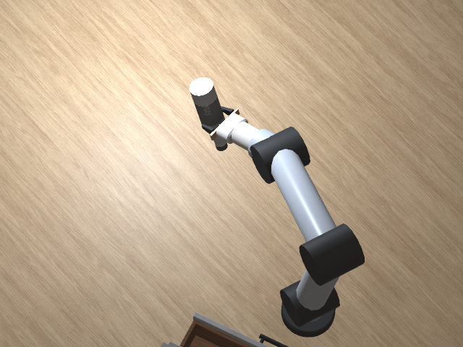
- Euclidean pixel [370, 48]–the bottle at pixel [207, 106]: 0.62m
- Euclidean pixel [345, 73]–pixel [363, 230]: 0.46m
- Euclidean pixel [309, 215]–pixel [315, 331]: 0.45m
- Euclidean pixel [108, 136]–pixel [381, 136]: 0.71m
